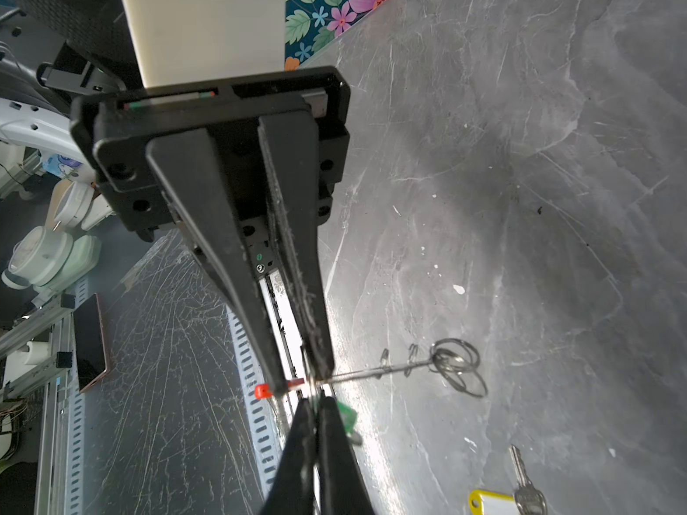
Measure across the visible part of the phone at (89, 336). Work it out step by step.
Actual size ≈ 16.5 cm
Edges: (85, 301), (95, 384)
Apparent size = √((95 - 85)² + (384 - 301)²) = 84 px
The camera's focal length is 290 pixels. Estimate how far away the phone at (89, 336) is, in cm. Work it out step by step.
Depth = focal length · actual size / apparent size = 290 · 16.5 / 84 = 57.0 cm
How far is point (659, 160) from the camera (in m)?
0.307
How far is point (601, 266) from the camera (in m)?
0.301
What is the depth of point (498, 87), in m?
0.403
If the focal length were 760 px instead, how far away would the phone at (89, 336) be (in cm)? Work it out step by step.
Depth = focal length · actual size / apparent size = 760 · 16.5 / 84 = 149.3 cm
